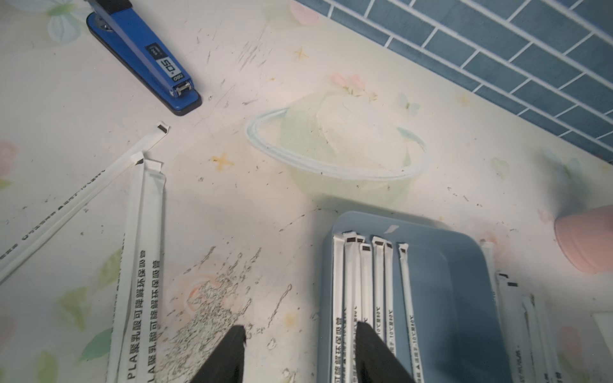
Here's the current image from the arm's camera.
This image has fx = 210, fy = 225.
The displacement from the fingertips to the blue-and-black stapler at x=120, y=29 in the end-effector frame is 7 in left, 5 in up and 8 in forward.
The gap from the gripper tips to the blue-grey storage tray at x=456, y=321 is around 10 in.
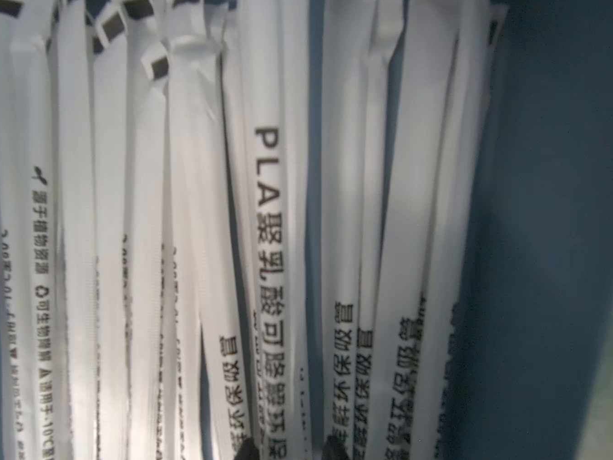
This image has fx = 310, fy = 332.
The displacement from the fingertips to the outer straw at x=431, y=20 in the end-effector frame is 2 in right, 4 in up and 1 in forward.
